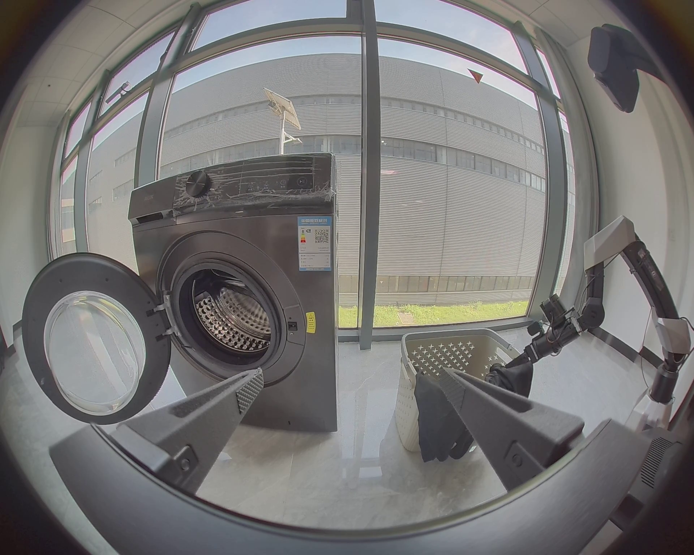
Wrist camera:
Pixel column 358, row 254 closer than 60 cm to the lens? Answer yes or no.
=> no
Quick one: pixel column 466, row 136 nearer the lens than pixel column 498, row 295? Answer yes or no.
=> yes
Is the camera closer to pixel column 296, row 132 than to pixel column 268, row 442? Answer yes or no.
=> no
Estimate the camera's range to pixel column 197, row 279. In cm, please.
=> 47.8
